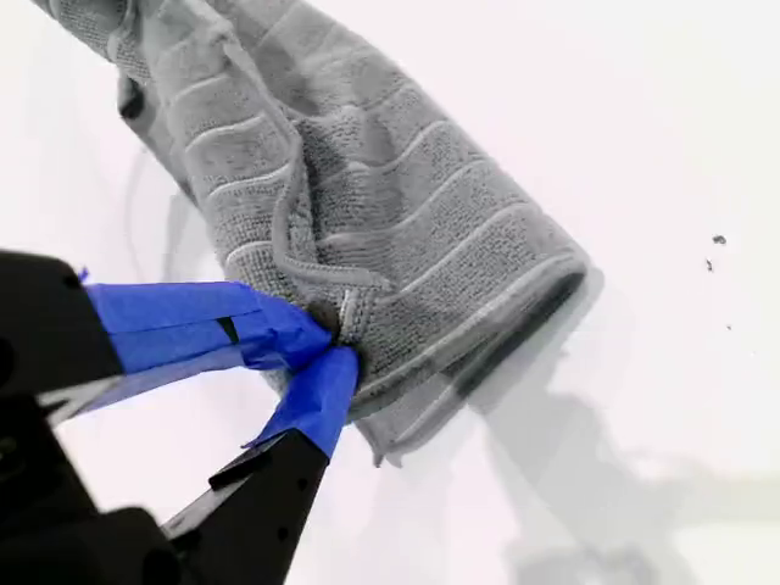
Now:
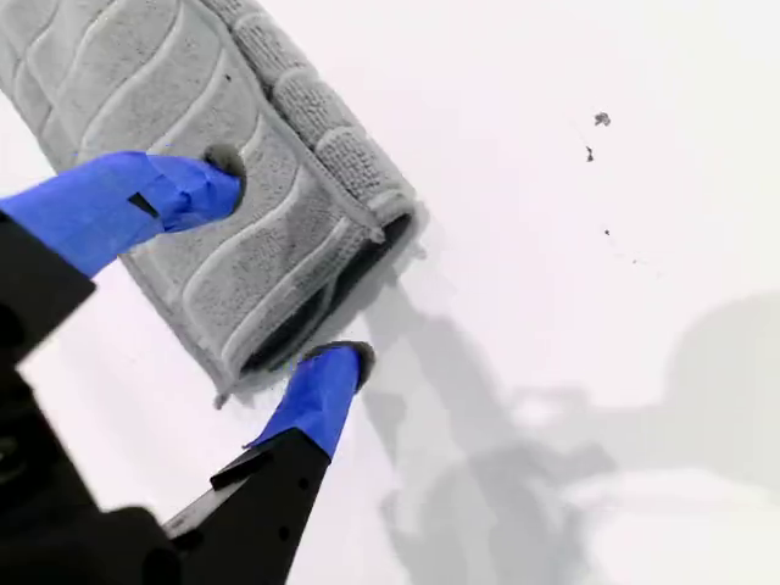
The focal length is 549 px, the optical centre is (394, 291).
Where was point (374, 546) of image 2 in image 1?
out of view
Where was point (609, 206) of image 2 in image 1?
[729, 307]
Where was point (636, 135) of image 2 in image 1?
[749, 253]
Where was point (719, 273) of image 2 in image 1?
out of view
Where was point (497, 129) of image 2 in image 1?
[628, 244]
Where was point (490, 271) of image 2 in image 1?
[624, 356]
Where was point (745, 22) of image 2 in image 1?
out of view
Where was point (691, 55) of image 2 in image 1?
out of view
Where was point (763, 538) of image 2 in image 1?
out of view
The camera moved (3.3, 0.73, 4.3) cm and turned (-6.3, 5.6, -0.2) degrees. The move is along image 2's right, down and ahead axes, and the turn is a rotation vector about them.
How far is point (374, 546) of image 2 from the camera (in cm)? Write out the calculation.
In image 1: out of view, so can't triangulate
Estimated depth ~ 19.3 cm
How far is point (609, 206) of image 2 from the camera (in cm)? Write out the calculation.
In image 1: (729, 307)
Lens distortion: small
Corrected for the turn = (729, 307) rotated by (6.3, -5.6, 0.2) degrees = (660, 248)
Parallax in x = 660 - 609 = 51 px
Pixels from centre = 660 - 394 = 266 px
Depth = (focal length * move right - pixels from centre * move ahead) / parallax = (549 * 3.3 - 266 * 4.3) / 51 = (1811.7 - 1143.8) / 51 = 667.9 / 51 = 13.1 cm
